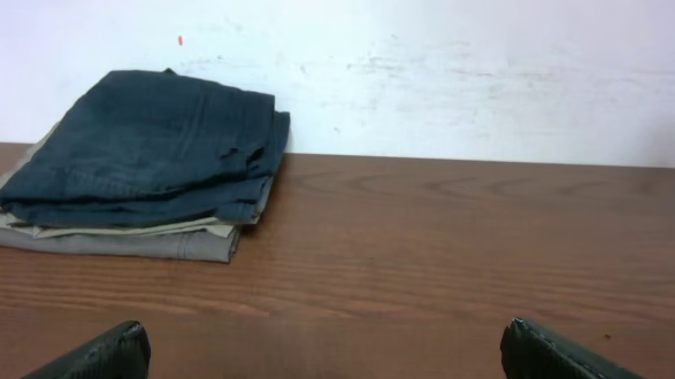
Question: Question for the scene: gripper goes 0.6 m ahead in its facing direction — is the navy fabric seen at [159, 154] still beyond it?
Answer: no

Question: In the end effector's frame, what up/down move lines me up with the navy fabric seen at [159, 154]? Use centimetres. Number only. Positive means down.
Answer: 5.4

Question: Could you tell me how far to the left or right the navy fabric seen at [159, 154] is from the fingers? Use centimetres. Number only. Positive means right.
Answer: -18.3

